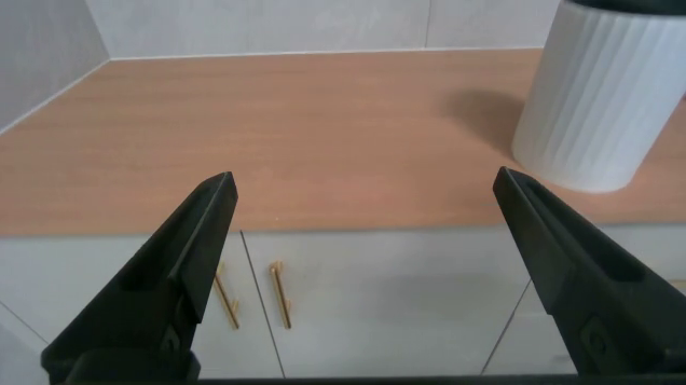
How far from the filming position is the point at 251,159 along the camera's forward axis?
1.645 feet

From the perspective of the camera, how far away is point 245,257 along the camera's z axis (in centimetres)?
45.3

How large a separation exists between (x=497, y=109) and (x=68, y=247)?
669mm

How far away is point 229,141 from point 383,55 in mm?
490

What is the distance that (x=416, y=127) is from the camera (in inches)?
22.24

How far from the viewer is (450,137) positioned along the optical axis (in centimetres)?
53.8

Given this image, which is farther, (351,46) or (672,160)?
(351,46)

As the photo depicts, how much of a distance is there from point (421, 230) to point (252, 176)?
0.748 feet

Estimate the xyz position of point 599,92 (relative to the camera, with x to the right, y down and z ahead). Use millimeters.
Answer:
(270, -106, 371)

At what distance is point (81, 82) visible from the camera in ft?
2.486

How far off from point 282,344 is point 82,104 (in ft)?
1.952

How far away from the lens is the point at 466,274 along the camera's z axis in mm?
496

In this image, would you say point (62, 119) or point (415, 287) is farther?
point (62, 119)

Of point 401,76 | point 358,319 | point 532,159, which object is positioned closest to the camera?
point 532,159

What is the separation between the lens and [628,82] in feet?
1.165

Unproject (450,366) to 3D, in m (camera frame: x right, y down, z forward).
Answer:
(0.221, 0.359, 0.720)

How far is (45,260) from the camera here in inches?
17.36

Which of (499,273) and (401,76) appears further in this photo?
(401,76)

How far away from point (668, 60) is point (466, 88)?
1.192 feet

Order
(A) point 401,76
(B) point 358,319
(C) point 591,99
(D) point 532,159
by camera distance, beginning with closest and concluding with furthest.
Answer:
1. (C) point 591,99
2. (D) point 532,159
3. (B) point 358,319
4. (A) point 401,76

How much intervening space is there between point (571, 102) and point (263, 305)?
19.23 inches

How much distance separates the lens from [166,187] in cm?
45.3

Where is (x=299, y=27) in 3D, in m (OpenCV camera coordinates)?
(-0.105, -0.394, 0.842)
